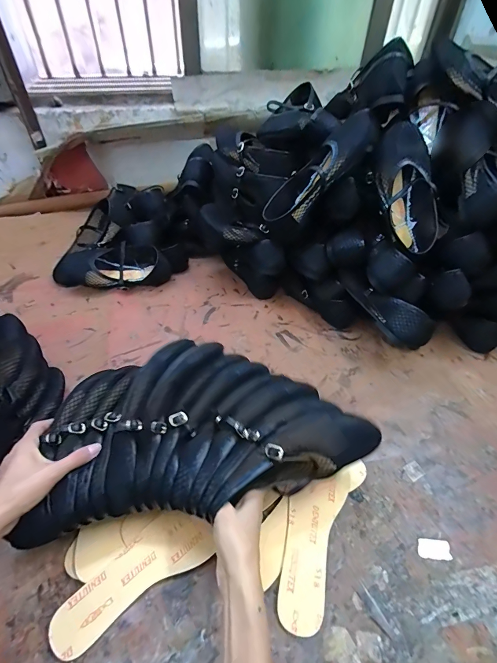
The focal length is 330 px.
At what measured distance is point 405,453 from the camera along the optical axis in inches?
20.16

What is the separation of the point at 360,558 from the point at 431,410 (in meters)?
0.268

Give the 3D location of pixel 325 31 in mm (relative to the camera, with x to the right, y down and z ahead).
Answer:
(272, -1063, 1198)

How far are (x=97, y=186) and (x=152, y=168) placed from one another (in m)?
0.184

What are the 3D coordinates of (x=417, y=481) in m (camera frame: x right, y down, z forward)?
(0.243, 0.216, 0.481)

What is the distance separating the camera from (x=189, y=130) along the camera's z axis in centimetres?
97.3

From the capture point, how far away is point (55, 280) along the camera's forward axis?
0.805 metres

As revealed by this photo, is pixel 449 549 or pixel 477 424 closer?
pixel 449 549

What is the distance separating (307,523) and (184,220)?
70.7cm

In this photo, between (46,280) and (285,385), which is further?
(46,280)

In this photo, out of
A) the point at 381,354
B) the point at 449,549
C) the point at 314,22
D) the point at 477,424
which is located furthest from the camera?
the point at 314,22

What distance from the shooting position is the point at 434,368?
0.625 m

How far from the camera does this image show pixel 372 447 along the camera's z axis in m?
0.434

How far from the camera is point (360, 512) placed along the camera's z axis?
449mm

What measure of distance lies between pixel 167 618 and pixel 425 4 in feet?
5.789

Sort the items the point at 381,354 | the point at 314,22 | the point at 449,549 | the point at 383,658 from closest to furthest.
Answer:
1. the point at 383,658
2. the point at 449,549
3. the point at 381,354
4. the point at 314,22

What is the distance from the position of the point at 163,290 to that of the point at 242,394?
402 mm

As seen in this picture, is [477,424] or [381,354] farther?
[381,354]

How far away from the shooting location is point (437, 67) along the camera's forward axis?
66.4 centimetres

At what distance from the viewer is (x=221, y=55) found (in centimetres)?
148.2

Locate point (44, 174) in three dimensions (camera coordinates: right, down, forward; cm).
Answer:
(-60.3, -46.3, 97.7)

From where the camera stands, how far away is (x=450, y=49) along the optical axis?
63.9cm

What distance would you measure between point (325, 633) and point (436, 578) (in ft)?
0.492
